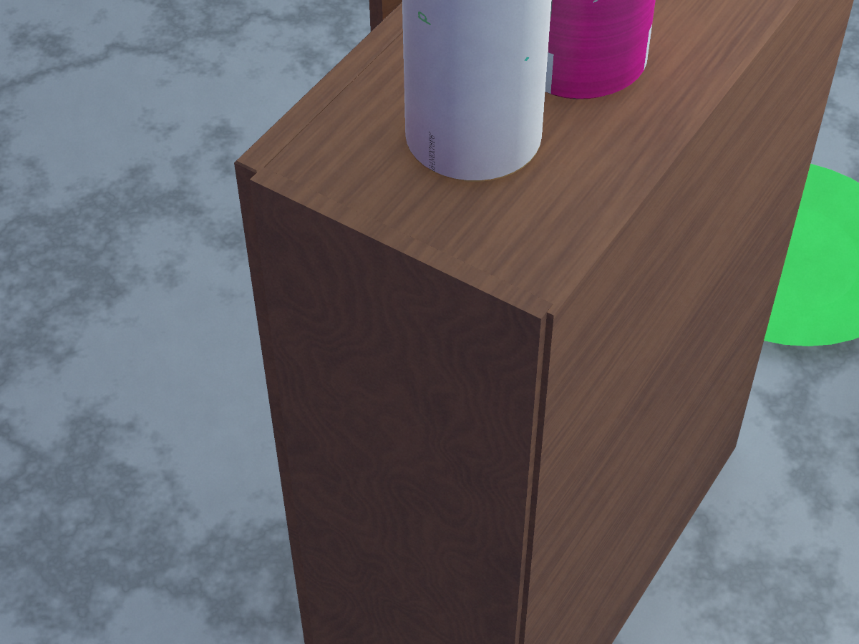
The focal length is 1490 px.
> Quick check: how far is the surface at column 232, row 403 from the surface at column 182, row 267?
a) 0.17 m
b) 0.10 m
c) 0.29 m
d) 0.06 m
a
> Compare the depth of the surface at column 321, row 343 and the surface at column 110, row 381; which is closer to the camera?
a) the surface at column 110, row 381
b) the surface at column 321, row 343
b
> between the surface at column 421, row 123 and the surface at column 182, row 267 which is further from camera
a) the surface at column 421, row 123
b) the surface at column 182, row 267
b
> From the camera, how far is the surface at column 519, row 373?
a) 0.69 m
b) 1.19 m
a
> Find the real distance, not the image one, between the surface at column 110, row 381 and the surface at column 321, row 343.
a) 0.34 m
b) 0.20 m
c) 0.60 m
d) 1.05 m
c
> Can you estimate how far the surface at column 821, row 272 is from the surface at column 421, row 123?
a) 0.18 m
b) 0.08 m
c) 0.38 m
d) 0.81 m
d
> If I'm looking through this camera, how far away is the surface at column 821, row 272?
a) 1.40 m
b) 2.89 m
c) 0.68 m
d) 0.33 m
a
